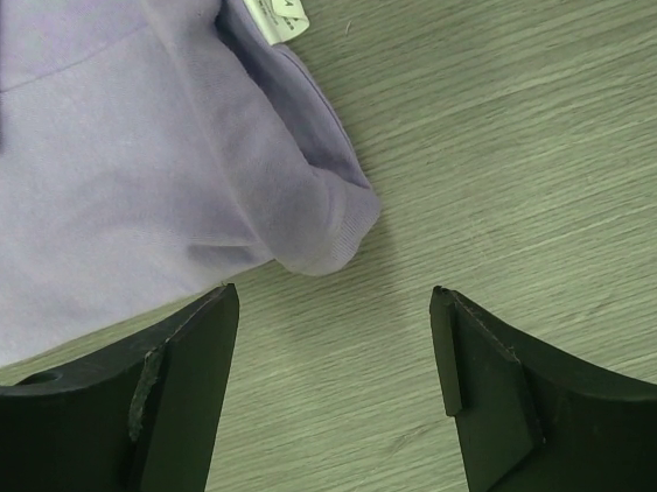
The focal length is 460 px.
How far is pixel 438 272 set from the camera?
0.641 feet

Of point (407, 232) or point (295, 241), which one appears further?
point (407, 232)

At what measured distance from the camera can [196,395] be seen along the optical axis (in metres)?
0.110

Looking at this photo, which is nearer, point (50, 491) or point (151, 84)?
point (50, 491)

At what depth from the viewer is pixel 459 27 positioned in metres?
0.173

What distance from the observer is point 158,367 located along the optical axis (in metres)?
0.089

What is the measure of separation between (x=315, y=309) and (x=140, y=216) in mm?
82

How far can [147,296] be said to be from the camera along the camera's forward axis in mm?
196

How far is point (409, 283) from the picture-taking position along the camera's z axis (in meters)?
0.197

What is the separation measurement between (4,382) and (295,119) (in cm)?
18.4

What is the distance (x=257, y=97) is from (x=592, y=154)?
0.137 metres

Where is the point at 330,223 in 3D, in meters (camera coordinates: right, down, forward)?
(0.001, -0.007, 0.147)

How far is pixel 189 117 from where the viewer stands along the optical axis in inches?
7.21

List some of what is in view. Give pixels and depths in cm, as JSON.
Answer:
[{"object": "white label", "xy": [267, 8], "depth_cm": 15.7}]

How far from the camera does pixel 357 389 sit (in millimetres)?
209

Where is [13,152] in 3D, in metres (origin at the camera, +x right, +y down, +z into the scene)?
(-0.129, -0.038, 0.189)

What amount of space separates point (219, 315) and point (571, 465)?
3.69 inches
